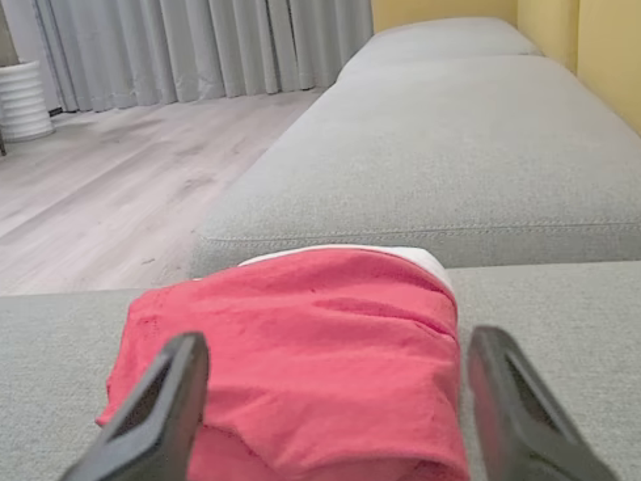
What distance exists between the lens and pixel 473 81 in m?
1.21

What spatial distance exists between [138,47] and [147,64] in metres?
0.10

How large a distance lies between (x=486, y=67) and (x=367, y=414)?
1.27 meters

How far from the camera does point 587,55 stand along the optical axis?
1392 mm

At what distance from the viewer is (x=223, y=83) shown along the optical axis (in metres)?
3.88

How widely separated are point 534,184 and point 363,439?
51.6 cm

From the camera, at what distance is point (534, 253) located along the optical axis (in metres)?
0.62

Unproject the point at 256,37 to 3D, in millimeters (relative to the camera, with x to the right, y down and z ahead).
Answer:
(-362, -1139, 3761)

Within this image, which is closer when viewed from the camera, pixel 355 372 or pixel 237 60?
pixel 355 372

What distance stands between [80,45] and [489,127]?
361.9 cm

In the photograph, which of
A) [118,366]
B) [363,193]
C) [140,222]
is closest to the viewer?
[118,366]

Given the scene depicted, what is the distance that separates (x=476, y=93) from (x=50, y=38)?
3.54 m

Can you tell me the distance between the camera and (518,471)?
0.08 m

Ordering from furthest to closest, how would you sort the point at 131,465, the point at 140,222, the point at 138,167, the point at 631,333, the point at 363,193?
the point at 138,167 → the point at 140,222 → the point at 363,193 → the point at 631,333 → the point at 131,465

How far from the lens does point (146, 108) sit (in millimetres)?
3909

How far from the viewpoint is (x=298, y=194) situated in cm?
73.3

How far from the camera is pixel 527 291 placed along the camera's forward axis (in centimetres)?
40.9

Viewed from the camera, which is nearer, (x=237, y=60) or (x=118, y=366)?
(x=118, y=366)

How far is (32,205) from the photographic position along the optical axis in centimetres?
222.7

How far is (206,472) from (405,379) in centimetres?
9.0

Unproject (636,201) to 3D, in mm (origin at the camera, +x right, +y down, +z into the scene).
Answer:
(312, -39, 638)

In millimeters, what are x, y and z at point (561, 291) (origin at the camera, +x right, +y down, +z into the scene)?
(152, 32, 404)

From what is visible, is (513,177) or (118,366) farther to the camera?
(513,177)
